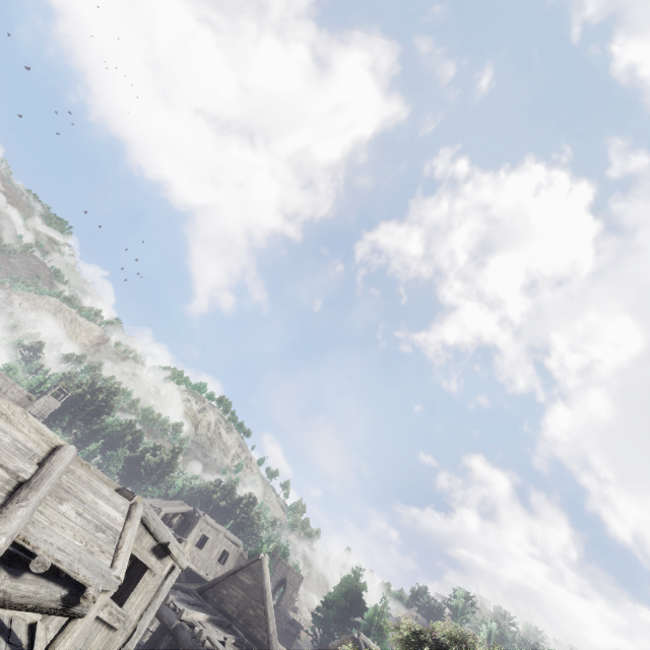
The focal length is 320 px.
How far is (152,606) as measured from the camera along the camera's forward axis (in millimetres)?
9039

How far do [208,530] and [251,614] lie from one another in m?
12.4

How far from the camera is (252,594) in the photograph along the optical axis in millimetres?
16422

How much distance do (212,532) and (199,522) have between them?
58.6 inches

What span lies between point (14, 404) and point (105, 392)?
77582 mm

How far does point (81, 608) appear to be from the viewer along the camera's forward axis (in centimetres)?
646

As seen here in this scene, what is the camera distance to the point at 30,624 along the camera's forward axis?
7488 mm

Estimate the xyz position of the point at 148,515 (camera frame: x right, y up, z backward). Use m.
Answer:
(-5.16, -5.58, -9.52)

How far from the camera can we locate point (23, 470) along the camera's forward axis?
7.08m

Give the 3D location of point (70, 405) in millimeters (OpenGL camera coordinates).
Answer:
(-57047, -18105, -72875)

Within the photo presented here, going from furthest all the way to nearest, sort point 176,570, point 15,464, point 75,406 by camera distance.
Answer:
point 75,406, point 176,570, point 15,464

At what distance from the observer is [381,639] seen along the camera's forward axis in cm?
2766

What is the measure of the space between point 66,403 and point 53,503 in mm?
86292

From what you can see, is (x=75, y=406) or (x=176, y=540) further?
(x=75, y=406)

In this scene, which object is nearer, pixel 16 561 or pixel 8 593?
pixel 8 593

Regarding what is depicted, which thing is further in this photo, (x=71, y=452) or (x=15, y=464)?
(x=71, y=452)

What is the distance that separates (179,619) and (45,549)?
40.3ft

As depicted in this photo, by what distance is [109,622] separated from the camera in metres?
8.39

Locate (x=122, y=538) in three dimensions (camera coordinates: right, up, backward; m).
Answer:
(-4.96, -5.23, -7.96)

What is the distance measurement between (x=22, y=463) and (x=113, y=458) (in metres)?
77.7

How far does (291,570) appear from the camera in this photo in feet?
146

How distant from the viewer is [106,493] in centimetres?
876

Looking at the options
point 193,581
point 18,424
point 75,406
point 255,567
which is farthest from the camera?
point 75,406
